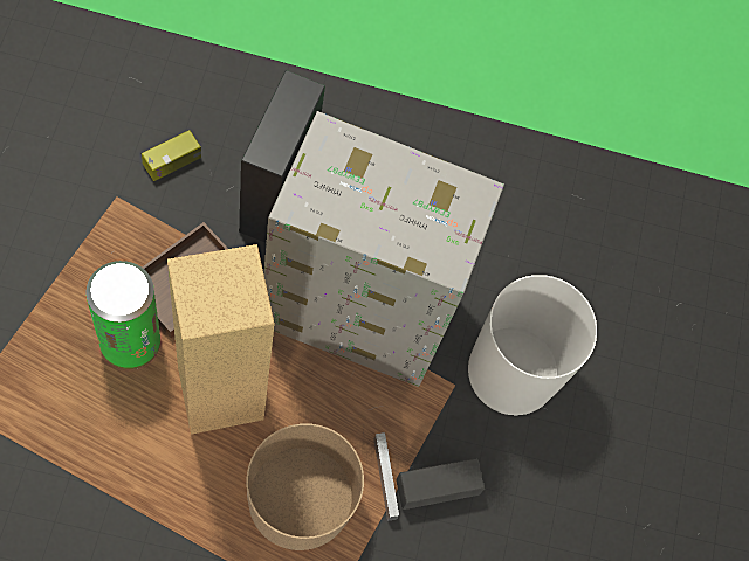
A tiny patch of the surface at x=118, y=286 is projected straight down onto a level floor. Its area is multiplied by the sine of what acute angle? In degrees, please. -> 90°
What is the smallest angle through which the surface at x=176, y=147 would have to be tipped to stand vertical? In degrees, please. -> 90°
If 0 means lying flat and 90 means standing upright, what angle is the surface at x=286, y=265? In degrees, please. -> 90°
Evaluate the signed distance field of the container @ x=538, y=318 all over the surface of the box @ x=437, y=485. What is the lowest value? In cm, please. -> 5.7 centimeters
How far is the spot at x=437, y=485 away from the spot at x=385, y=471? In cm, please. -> 4.8 centimeters
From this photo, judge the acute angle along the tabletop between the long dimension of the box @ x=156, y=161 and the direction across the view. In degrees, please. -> 33°
